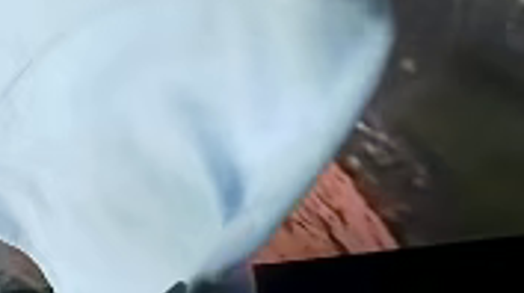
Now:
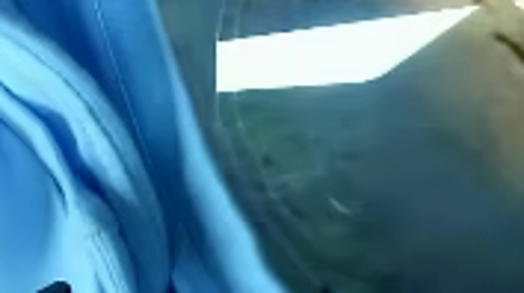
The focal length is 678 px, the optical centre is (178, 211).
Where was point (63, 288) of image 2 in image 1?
on the gripper
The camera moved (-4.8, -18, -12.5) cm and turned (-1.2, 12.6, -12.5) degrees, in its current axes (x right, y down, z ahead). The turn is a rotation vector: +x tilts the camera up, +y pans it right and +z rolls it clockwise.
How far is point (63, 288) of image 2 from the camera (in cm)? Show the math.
Same point in image 1: it moves with the camera, so can't triangulate
Depth by eye: about 16.1 cm
